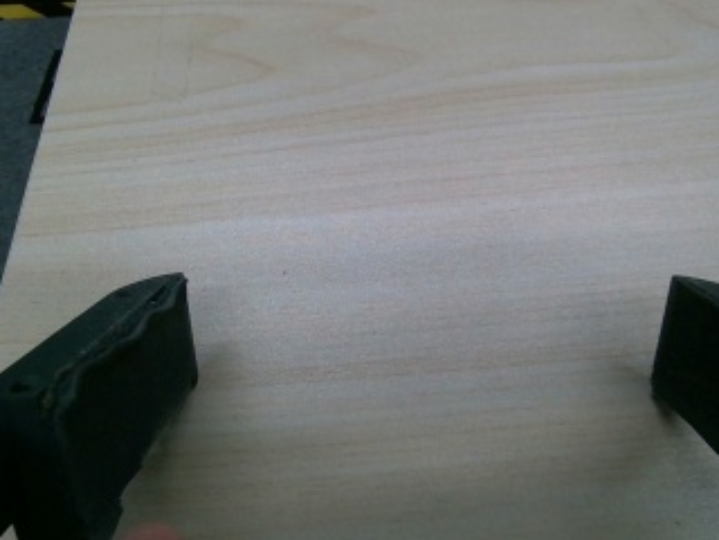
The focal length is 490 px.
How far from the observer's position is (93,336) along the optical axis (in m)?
0.07

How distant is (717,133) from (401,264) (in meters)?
0.09

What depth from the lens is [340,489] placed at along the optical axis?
9.0 cm

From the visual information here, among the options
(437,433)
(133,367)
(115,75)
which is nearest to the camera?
(133,367)

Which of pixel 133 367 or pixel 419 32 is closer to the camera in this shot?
pixel 133 367

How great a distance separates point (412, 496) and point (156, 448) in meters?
0.05

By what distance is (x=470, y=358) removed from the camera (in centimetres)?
9.9

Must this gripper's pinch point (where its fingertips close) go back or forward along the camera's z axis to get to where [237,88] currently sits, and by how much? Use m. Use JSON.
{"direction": "forward", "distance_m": 0.022}

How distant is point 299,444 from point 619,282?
0.251 ft

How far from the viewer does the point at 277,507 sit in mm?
89

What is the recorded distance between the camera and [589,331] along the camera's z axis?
10.1cm

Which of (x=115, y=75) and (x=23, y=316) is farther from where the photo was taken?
(x=115, y=75)

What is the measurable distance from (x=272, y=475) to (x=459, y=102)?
0.333 feet

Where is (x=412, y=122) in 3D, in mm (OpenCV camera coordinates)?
(14, -39, 128)

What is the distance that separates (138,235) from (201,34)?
68 mm

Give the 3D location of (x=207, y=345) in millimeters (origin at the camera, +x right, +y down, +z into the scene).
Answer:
(-32, 16, 104)

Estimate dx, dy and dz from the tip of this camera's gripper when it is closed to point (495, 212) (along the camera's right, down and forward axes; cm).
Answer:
(1.7, -2.1, 0.2)

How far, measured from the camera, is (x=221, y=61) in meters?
0.14

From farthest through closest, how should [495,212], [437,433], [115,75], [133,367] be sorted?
[115,75]
[495,212]
[437,433]
[133,367]

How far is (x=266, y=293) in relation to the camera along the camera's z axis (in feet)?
0.35

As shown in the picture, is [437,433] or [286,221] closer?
[437,433]

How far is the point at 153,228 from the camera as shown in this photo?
11.6 cm

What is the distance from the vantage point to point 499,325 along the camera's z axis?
0.10m

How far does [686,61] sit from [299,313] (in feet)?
0.43

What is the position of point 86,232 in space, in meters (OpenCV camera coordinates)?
(-0.064, -0.009, 0.117)

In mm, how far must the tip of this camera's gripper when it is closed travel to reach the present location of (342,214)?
28

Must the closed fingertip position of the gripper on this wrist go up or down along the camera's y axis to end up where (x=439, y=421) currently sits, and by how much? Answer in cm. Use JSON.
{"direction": "down", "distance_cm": 2.2}
